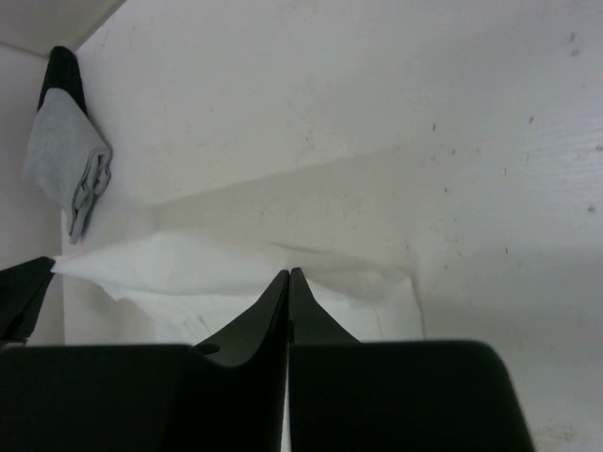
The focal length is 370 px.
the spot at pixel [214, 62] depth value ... 369 millimeters.
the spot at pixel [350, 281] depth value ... 265 millimeters.
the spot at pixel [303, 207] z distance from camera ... 296 millimeters.
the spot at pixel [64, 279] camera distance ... 662 millimeters.
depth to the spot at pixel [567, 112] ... 184 millimeters.
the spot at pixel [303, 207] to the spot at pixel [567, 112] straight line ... 179 millimeters.
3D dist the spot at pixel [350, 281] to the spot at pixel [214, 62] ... 260 millimeters.
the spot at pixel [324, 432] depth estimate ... 29 millimeters.
